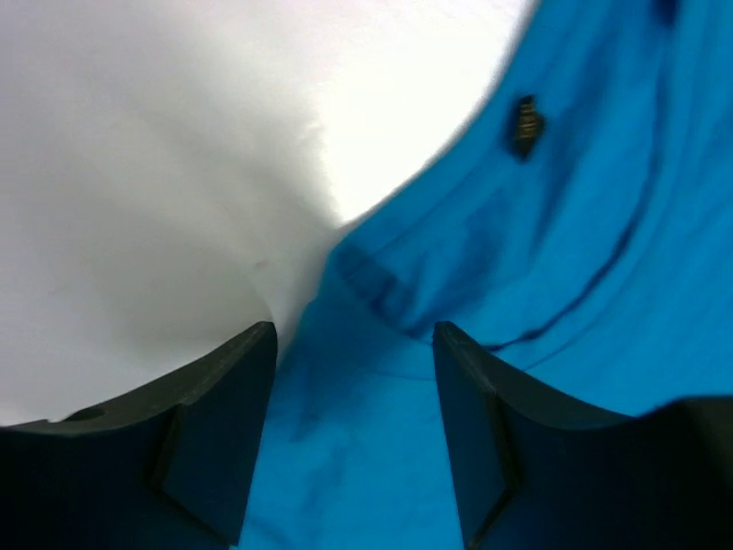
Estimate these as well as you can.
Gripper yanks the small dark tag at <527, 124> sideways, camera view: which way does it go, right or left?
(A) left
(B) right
A

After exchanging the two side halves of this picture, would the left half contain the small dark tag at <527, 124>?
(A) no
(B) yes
B

